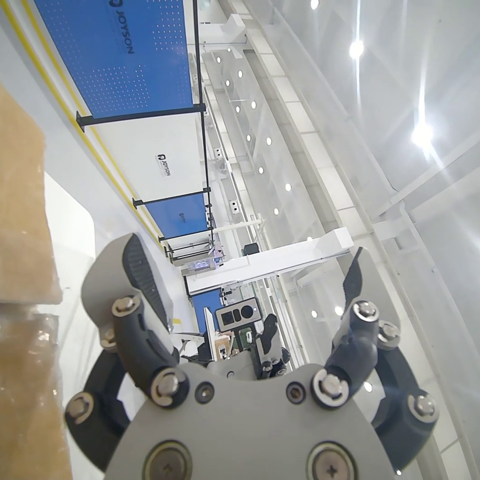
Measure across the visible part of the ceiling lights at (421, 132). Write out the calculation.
Actual size ≈ 67.1 cm
Edge pixels: (420, 147), (423, 122)
Size in the image = √((423 - 420)² + (147 - 122)²) = 25 px
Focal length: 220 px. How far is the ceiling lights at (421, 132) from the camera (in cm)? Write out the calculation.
Depth = focal length · actual size / size in the image = 220 · 67.1 / 25 = 590.5 cm
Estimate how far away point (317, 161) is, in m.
7.789
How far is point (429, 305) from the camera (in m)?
6.254
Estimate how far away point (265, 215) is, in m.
9.813
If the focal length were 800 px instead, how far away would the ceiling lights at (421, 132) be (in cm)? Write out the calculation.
Depth = focal length · actual size / size in the image = 800 · 67.1 / 25 = 2147.2 cm
